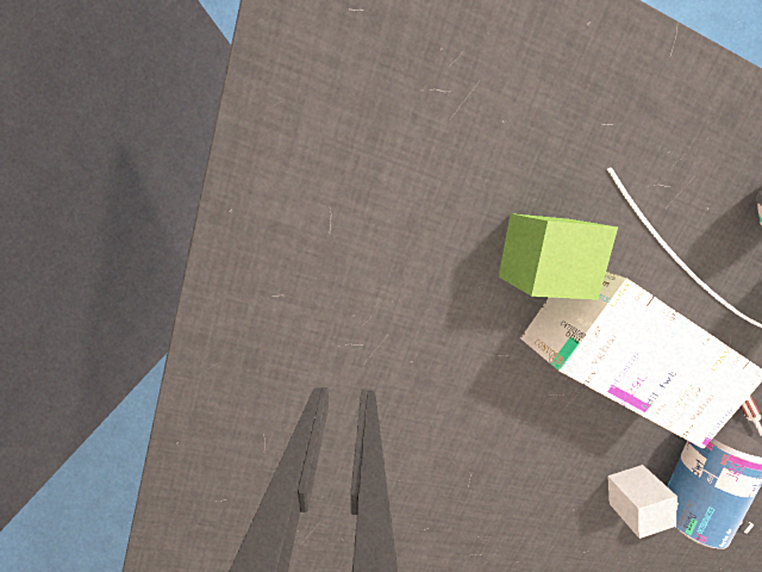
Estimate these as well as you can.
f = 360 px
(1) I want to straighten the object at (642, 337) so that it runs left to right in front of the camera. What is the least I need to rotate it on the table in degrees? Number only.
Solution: 30
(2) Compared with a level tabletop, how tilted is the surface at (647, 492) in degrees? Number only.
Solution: 90
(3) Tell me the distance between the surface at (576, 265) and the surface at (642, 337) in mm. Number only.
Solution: 91
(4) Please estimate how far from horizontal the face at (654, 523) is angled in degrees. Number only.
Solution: 0
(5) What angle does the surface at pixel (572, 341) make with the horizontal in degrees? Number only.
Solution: 89
